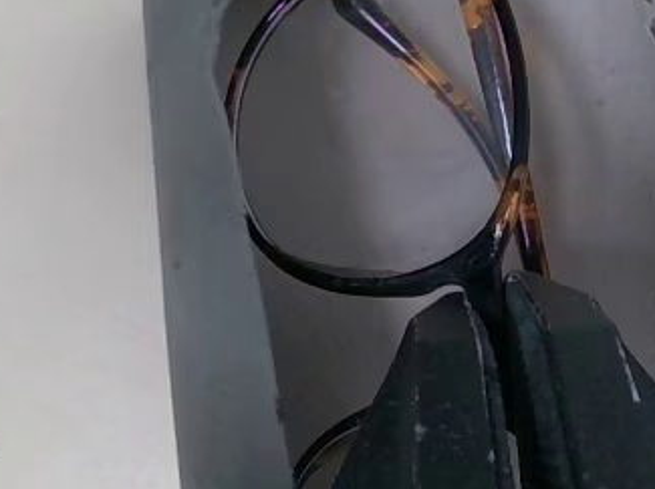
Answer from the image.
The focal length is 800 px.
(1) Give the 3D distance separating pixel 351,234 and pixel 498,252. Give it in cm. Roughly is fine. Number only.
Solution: 3
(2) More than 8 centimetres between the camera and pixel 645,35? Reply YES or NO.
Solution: YES
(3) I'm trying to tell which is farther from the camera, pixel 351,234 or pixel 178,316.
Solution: pixel 351,234
